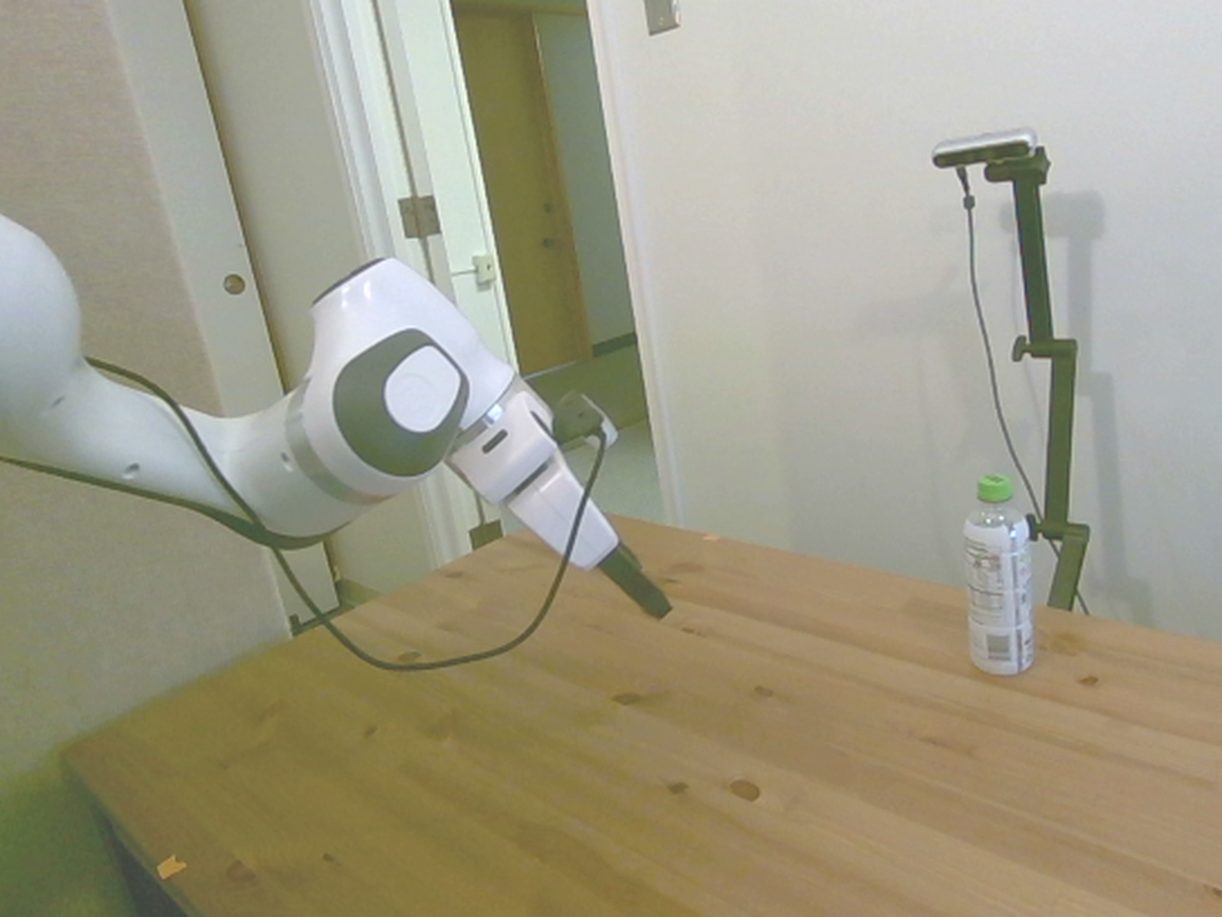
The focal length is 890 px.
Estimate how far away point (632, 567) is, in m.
0.695
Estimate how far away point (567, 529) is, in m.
0.624
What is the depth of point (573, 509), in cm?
62.4
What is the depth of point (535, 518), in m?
0.619
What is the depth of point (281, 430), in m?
0.567
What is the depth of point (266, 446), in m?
0.576
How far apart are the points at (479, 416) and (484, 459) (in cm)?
3.2
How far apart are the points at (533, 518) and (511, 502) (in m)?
0.020
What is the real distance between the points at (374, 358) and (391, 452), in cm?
6.3
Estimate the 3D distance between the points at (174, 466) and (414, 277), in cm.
19.5
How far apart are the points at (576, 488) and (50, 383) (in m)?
0.306
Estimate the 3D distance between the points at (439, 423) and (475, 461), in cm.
6.7
